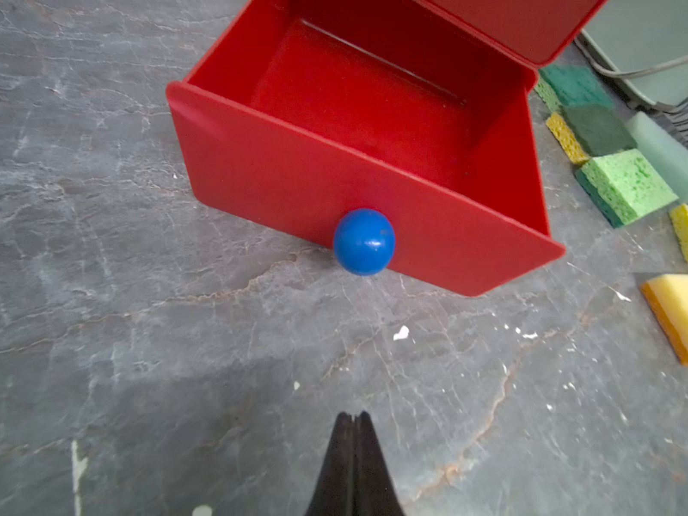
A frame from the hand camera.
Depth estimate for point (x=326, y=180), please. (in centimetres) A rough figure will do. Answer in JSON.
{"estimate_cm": 13}
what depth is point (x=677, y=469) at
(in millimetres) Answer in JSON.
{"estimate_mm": 185}
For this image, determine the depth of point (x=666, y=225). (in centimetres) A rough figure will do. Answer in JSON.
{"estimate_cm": 33}
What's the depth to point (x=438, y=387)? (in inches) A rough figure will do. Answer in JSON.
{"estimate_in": 6}
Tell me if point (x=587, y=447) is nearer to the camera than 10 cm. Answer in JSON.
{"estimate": false}
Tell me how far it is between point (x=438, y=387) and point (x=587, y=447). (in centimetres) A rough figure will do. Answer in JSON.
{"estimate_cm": 10}
